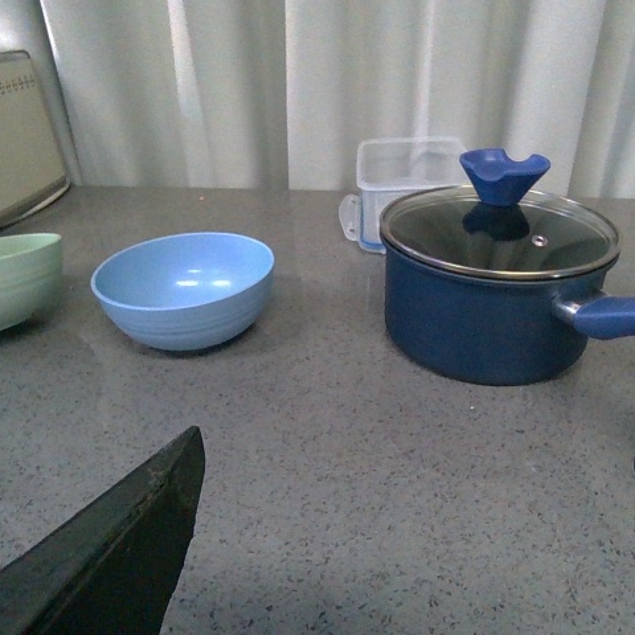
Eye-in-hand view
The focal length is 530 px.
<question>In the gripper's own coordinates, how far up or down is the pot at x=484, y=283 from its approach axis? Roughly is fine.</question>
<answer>down by 7 cm</answer>
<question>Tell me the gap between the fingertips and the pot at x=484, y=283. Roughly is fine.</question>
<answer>23 cm</answer>
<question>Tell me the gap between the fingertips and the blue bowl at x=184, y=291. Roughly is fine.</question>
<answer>39 cm</answer>
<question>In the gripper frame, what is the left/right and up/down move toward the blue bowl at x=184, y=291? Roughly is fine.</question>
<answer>left by 17 cm; down by 13 cm</answer>
